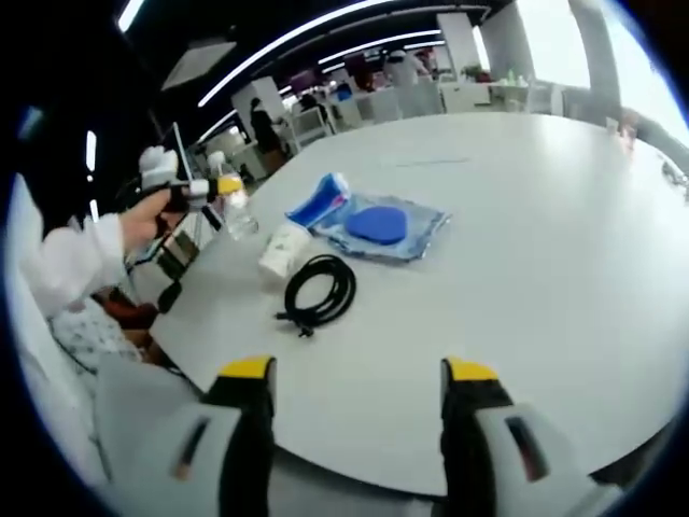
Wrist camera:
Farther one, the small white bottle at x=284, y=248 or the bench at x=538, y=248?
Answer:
small white bottle
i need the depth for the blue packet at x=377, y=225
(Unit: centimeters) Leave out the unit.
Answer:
34.1
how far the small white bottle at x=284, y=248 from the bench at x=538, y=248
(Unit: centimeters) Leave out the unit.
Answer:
35.3
